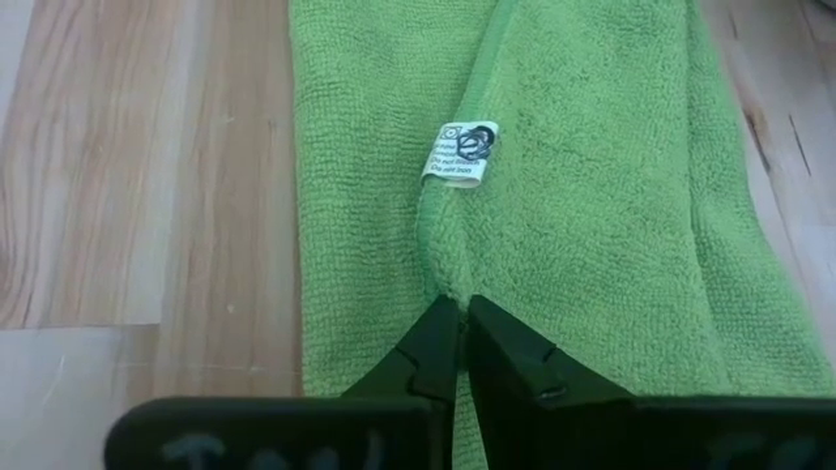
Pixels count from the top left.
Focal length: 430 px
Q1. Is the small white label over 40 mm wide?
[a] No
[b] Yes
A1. a

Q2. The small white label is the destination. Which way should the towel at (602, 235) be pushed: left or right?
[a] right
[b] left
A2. b

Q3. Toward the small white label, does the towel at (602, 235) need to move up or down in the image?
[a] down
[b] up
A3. b

